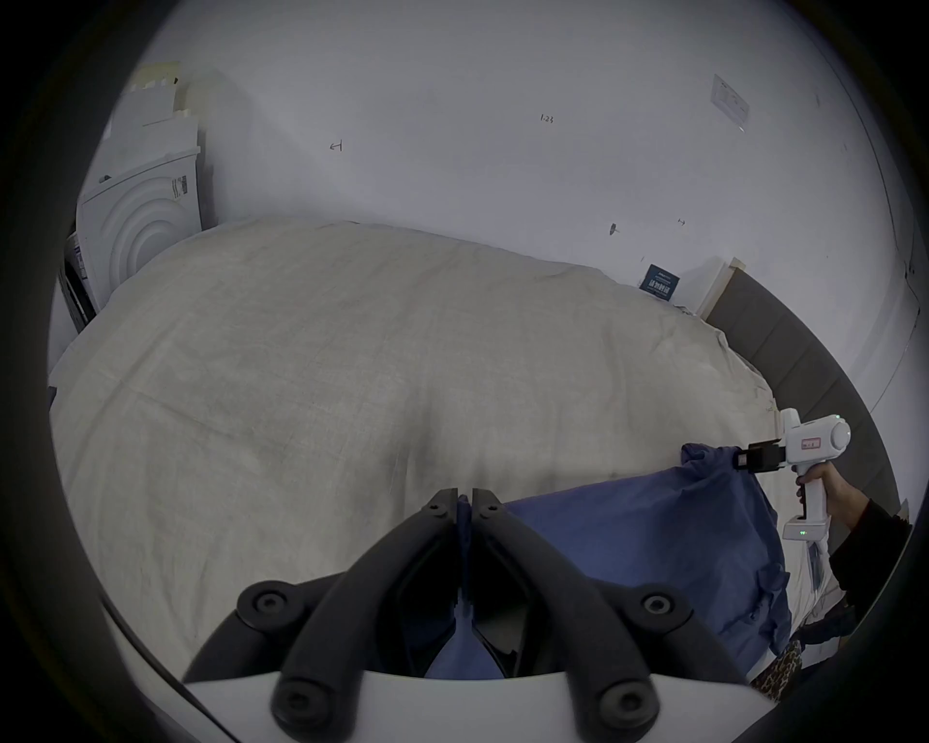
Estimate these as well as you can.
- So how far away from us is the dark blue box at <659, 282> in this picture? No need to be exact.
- Maybe 90 cm.
